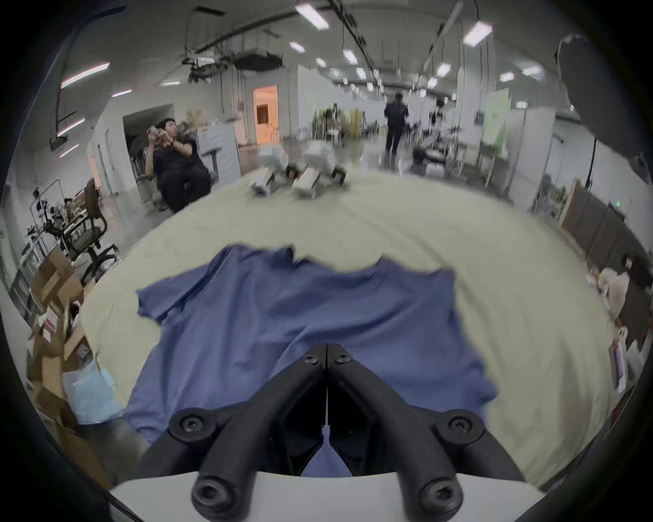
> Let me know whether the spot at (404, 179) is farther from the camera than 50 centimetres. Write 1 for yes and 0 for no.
1
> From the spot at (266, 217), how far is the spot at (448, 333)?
47.5 centimetres
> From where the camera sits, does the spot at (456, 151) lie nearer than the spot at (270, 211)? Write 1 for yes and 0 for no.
0
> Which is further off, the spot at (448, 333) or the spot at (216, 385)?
the spot at (448, 333)
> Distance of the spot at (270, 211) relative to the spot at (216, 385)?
45.5 centimetres
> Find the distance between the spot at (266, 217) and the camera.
48.8 centimetres
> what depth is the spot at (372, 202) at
57.3 centimetres
